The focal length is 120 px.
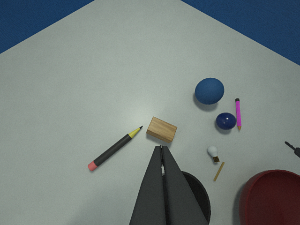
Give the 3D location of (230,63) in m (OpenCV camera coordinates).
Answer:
(0.261, -0.160, 0.393)

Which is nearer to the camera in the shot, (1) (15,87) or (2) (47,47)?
(1) (15,87)

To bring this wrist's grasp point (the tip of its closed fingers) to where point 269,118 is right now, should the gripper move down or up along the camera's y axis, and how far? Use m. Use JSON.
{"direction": "up", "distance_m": 0.029}

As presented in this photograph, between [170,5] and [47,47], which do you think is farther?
[170,5]

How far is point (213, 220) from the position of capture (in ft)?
0.790

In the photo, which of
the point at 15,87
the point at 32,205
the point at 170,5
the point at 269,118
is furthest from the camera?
the point at 170,5

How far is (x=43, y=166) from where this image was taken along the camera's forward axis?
24.8cm

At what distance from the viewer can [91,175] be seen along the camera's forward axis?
9.83 inches

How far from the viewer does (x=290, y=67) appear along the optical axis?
409mm

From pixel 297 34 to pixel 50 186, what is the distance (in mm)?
2679

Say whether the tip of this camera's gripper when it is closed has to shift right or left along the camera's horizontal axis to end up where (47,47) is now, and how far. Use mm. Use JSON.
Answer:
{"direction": "left", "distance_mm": 308}

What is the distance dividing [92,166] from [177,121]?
0.699 feet

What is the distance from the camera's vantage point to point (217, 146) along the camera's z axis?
0.963 ft

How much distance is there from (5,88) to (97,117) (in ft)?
0.781

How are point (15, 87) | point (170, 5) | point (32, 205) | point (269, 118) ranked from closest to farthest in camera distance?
point (32, 205) < point (15, 87) < point (269, 118) < point (170, 5)

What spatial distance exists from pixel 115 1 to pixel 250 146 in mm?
641

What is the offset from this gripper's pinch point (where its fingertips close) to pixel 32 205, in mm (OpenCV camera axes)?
(-232, 126, 74)

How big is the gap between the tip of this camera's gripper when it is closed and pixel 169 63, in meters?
0.296

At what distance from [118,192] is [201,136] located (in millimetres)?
223

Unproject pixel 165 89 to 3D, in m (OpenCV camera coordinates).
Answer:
(0.042, -0.063, 0.336)

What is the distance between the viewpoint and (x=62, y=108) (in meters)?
0.293

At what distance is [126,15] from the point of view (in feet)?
1.407

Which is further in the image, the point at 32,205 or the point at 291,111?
the point at 291,111

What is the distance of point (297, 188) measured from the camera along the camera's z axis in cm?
24.8

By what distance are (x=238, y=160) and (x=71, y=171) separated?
37.0cm

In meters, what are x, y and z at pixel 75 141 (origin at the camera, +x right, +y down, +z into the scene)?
(-0.165, 0.064, 0.270)

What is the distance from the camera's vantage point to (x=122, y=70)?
346 millimetres
